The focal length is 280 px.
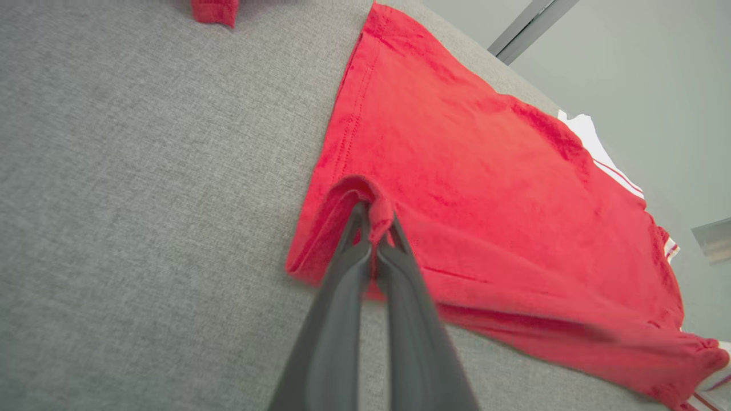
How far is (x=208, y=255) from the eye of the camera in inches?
4.88

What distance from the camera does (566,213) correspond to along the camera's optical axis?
0.846ft

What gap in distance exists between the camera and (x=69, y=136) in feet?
0.380

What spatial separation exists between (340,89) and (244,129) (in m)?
0.073

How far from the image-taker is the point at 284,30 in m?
0.192

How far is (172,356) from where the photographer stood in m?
0.109

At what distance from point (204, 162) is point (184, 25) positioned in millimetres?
93

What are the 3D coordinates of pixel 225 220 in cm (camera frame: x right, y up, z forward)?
(-6.6, -1.1, 13.1)

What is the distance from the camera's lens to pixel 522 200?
23.6 centimetres

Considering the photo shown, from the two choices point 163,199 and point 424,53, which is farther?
point 424,53

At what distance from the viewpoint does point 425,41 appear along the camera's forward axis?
25.5 cm

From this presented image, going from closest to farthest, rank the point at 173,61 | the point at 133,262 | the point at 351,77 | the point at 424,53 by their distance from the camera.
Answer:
the point at 133,262
the point at 173,61
the point at 351,77
the point at 424,53

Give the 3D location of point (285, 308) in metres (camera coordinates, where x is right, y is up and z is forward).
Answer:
(-0.037, -0.052, 0.130)

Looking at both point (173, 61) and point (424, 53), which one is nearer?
point (173, 61)

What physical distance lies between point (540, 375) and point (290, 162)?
0.209 meters

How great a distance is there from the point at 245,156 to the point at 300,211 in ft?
0.134

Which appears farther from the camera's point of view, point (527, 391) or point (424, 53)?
point (424, 53)

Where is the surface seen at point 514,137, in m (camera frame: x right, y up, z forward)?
(0.147, 0.059, 0.269)

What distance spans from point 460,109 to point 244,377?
0.245 meters

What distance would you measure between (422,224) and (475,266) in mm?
46

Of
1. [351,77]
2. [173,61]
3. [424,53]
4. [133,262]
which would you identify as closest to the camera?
[133,262]

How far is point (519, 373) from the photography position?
17.2cm

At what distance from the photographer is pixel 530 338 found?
18.5 cm
